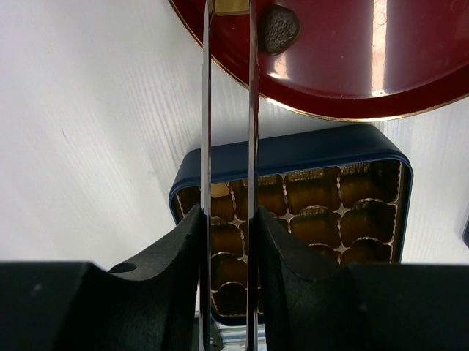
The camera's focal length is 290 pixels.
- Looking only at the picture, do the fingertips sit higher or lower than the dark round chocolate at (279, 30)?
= lower
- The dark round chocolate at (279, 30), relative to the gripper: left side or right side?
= right
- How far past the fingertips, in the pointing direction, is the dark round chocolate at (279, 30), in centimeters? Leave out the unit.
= 11.9
